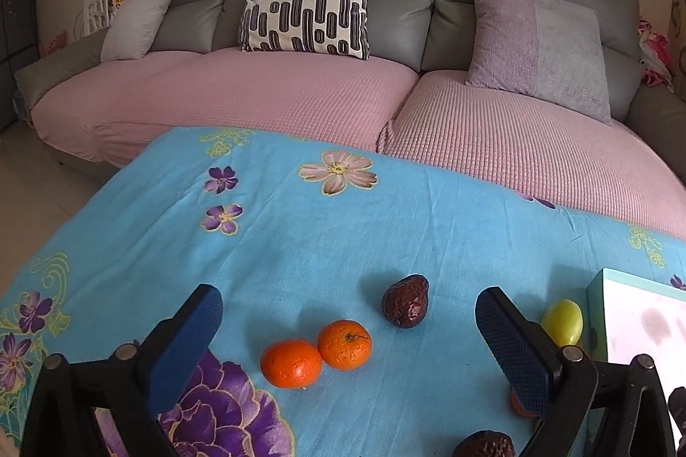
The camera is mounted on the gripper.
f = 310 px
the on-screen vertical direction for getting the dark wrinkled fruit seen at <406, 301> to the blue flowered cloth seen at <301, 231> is up
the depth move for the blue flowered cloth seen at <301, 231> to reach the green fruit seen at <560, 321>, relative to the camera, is closer
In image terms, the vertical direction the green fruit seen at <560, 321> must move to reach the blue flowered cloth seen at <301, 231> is up.
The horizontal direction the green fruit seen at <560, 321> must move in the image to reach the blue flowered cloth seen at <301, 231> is left.
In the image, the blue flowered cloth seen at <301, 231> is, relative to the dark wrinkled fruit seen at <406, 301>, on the left.
